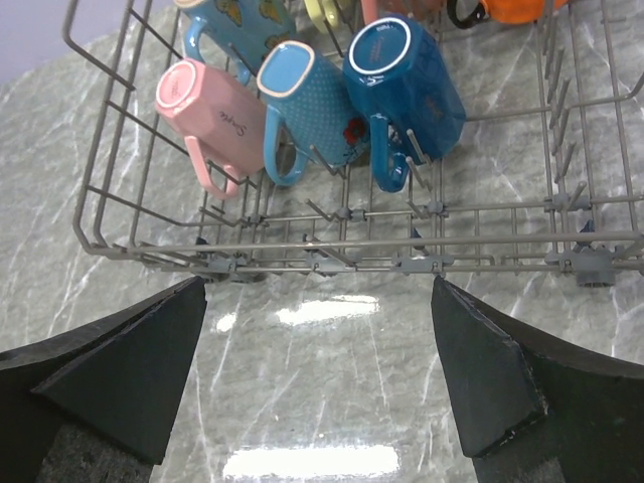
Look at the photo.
Operator: Hey, could you tell me where the dark blue mug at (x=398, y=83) sits relative to the gripper camera? Give me x, y, z in centimetres, with the axes defined as x right, y down, z forward.
Robot: [4.8, -11.0, 27.5]
